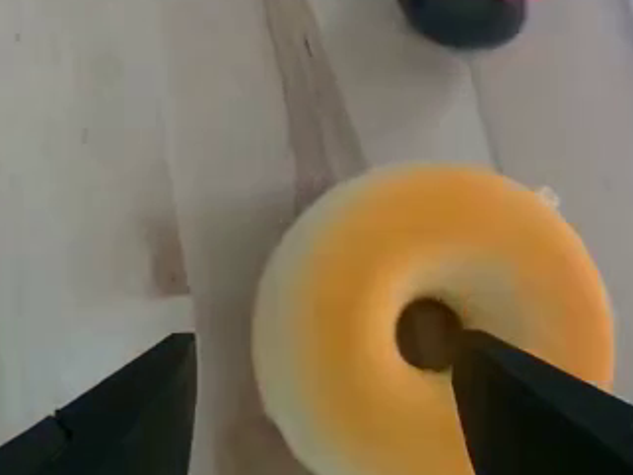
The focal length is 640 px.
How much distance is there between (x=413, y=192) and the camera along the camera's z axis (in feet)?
0.49

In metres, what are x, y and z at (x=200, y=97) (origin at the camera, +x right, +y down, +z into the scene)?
(-0.033, -0.039, 0.180)

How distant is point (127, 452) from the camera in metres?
0.07

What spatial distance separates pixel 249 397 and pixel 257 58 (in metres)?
0.10

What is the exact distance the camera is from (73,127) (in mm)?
174

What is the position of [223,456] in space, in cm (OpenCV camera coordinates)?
(-2.3, 5.5, 15.8)

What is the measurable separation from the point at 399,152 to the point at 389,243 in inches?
1.77

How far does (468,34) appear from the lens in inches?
6.78

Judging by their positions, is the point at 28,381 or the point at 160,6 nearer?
the point at 28,381

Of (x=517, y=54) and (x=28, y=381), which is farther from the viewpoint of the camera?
(x=517, y=54)

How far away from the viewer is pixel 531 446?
8.2 centimetres

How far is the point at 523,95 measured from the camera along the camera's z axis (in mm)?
191

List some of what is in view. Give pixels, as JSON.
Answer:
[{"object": "orange ring donut", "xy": [428, 381]}]

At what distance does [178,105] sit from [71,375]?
0.257ft

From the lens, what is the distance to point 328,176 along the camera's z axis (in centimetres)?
17.9

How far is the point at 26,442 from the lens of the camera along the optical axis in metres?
0.07

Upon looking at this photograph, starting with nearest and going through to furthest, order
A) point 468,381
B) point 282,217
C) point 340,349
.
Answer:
point 468,381
point 340,349
point 282,217

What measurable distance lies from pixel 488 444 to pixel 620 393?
0.323 feet
